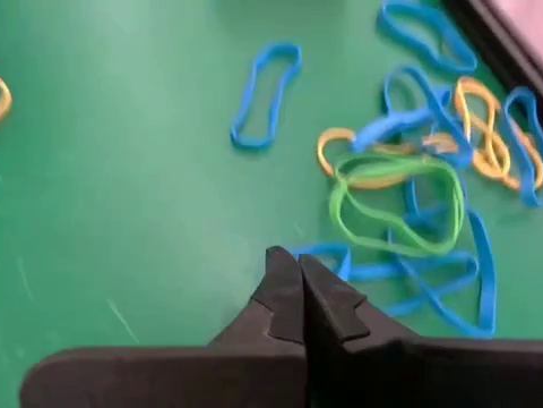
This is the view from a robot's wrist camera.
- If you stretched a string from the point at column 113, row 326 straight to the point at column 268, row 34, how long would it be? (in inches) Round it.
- 7 inches.
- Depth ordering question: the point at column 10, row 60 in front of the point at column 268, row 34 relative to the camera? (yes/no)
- Yes.
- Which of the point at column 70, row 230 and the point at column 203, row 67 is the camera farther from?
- The point at column 203, row 67.
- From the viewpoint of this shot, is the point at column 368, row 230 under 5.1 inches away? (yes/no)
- No.
